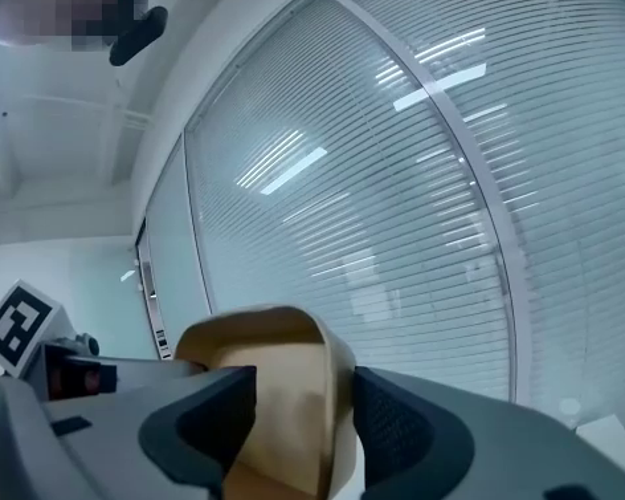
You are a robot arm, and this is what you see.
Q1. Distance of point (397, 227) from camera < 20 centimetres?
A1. nope

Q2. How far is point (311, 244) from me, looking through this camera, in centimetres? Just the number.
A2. 56.3

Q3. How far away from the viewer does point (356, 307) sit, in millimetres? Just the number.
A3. 489

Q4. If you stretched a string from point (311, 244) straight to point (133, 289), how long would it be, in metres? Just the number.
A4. 2.794

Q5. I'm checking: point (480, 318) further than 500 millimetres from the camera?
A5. nope

